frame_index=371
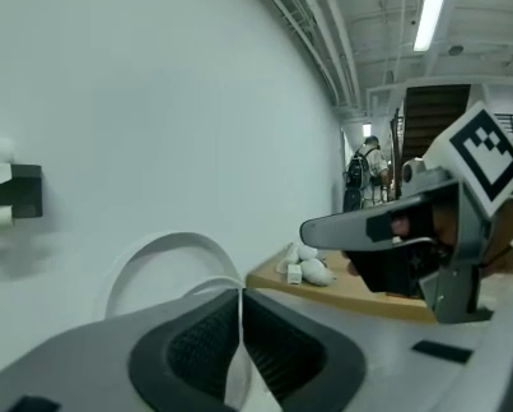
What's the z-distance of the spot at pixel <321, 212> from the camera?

Approx. 223.8cm.

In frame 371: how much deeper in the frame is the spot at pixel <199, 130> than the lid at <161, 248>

Approx. 29.8cm.

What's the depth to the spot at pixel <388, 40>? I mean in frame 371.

Approx. 172.5cm.

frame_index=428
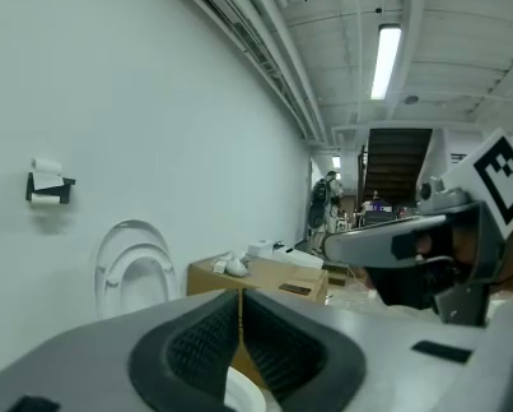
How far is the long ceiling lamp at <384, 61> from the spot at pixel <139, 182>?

Approx. 237.4cm.

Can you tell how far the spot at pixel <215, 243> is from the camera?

Approx. 149.3cm.

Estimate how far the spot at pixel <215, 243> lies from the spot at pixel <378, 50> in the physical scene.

Approx. 228.8cm.

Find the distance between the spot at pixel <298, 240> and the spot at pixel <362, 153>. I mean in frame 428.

Approx. 278.7cm.

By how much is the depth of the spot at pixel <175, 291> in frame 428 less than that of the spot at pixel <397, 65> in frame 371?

134.5cm.

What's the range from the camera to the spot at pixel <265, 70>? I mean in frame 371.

Approx. 103.9cm.

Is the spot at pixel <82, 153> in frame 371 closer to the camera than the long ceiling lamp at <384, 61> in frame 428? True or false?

True.

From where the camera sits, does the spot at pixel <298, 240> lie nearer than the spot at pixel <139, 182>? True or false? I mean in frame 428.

False.

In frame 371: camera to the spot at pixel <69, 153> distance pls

Approx. 29.5cm.

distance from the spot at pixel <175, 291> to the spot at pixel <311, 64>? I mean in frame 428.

Approx. 279.7cm.

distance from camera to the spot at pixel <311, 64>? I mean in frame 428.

Approx. 209.8cm.

